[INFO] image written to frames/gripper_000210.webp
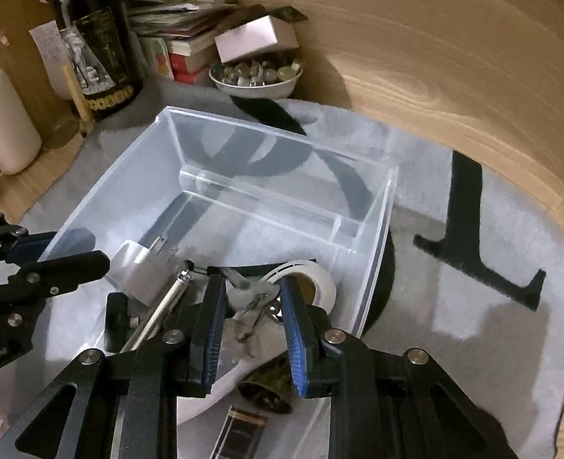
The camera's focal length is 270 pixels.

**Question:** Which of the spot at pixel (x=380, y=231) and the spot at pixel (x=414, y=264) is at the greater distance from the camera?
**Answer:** the spot at pixel (x=414, y=264)

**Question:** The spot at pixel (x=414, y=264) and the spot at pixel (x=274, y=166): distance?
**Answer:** about 13.1 cm

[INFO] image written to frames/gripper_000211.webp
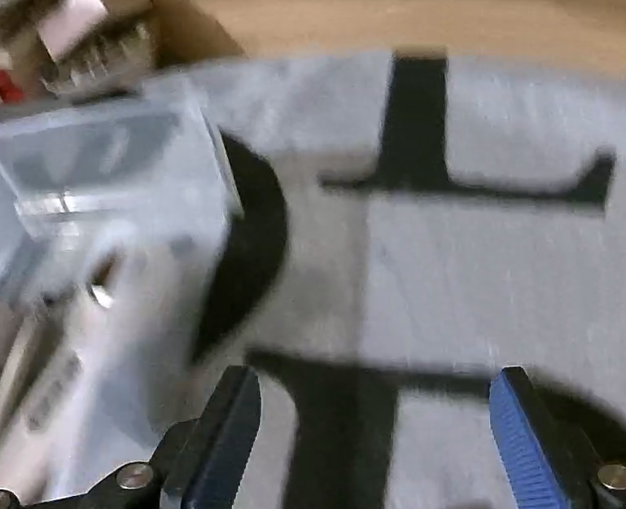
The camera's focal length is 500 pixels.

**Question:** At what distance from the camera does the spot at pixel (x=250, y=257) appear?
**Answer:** about 26.0 cm

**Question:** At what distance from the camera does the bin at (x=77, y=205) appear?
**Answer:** about 29.5 cm

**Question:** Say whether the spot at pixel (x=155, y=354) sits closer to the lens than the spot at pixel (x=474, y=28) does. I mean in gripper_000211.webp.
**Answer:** yes

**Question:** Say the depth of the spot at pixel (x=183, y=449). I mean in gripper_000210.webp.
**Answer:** about 12.0 cm

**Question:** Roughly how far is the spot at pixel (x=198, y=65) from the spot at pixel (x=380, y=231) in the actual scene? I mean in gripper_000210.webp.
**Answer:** about 26.7 cm

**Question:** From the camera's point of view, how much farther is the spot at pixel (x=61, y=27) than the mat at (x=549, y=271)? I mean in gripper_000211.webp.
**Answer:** about 11.3 cm

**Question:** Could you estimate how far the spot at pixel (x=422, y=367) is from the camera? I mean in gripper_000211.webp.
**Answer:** about 20.7 cm

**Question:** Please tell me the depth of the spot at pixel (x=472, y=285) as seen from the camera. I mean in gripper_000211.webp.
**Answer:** about 22.9 cm

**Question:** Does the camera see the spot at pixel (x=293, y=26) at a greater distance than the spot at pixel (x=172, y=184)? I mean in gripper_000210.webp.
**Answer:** yes

